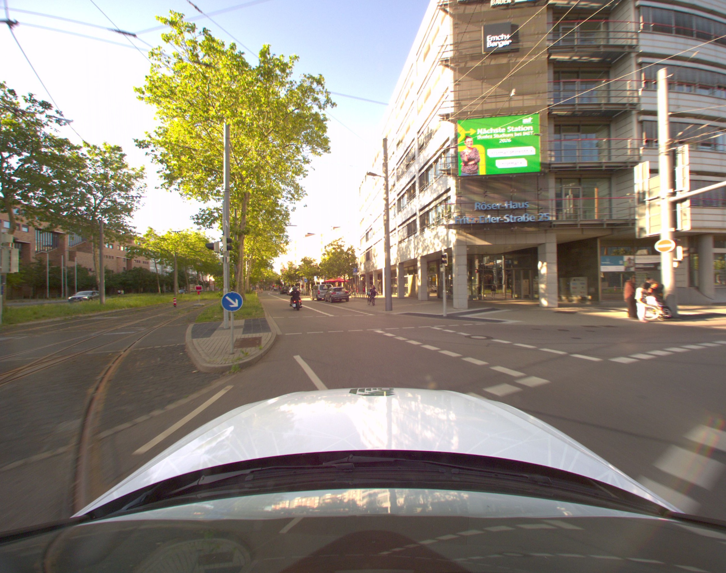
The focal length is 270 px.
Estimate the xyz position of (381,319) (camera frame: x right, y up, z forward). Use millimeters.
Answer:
(556, -1367, 10913)

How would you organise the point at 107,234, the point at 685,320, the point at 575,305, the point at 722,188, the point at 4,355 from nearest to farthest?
1. the point at 4,355
2. the point at 685,320
3. the point at 575,305
4. the point at 722,188
5. the point at 107,234

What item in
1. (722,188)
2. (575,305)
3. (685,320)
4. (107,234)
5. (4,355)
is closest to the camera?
(4,355)

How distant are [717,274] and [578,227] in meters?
10.5

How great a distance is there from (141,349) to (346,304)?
14033 mm

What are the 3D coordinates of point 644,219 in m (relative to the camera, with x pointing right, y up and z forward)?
(14.41, 3.35, 14.15)

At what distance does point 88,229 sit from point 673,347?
37.8 meters

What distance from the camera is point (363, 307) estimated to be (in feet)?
56.9

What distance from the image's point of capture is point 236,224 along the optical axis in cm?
1593

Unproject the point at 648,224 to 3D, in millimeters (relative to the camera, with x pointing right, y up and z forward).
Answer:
(14310, 3056, 13844)

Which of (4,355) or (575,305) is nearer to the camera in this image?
(4,355)

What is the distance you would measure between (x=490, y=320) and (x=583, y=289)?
12558 millimetres

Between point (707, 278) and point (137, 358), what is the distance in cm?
2755

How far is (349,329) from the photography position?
27.2 ft

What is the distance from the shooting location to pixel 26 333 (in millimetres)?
9284

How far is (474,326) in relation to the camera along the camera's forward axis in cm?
891

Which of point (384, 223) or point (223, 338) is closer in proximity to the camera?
point (223, 338)

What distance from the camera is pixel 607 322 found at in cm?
986

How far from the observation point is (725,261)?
58.6 feet

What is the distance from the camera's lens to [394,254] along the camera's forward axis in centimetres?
2942

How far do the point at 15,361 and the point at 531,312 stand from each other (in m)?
16.6

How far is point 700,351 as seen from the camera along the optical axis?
207 inches

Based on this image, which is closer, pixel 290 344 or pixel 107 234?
pixel 290 344
